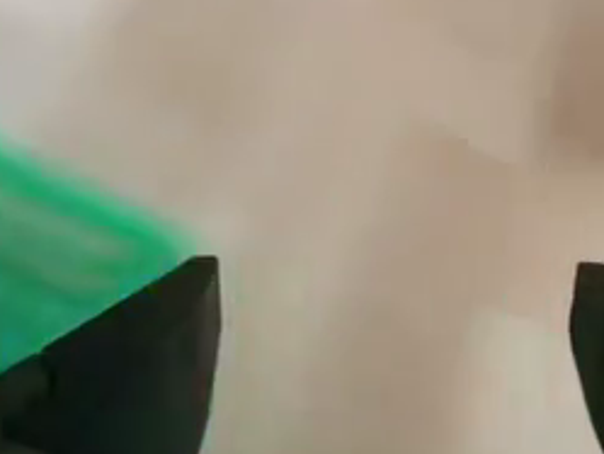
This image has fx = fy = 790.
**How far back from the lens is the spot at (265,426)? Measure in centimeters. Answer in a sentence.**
The depth of the spot at (265,426) is 21.6 centimeters.

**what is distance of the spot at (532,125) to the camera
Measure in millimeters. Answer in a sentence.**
From the lens, the spot at (532,125) is about 265 millimeters away.

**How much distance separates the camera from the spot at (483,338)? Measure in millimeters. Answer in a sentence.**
In this image, the depth of the spot at (483,338) is roughly 242 millimeters.

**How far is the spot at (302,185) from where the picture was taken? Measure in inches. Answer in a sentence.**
From where the picture was taken, the spot at (302,185) is about 9.2 inches away.

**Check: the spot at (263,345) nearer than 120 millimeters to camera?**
no

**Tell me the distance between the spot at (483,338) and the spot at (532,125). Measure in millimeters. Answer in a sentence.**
Between the spot at (483,338) and the spot at (532,125), the distance is 76 millimeters.

